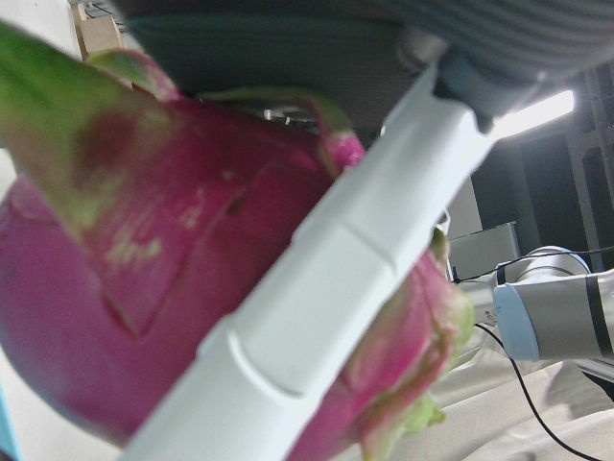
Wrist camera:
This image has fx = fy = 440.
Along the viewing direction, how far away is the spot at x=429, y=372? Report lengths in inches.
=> 3.6
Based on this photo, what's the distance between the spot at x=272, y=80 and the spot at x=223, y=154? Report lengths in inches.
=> 0.8
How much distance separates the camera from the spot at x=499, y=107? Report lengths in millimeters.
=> 72
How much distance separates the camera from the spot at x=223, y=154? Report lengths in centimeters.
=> 8.5
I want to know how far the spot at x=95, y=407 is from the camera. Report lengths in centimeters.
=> 8.7
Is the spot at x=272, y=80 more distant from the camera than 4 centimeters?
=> yes
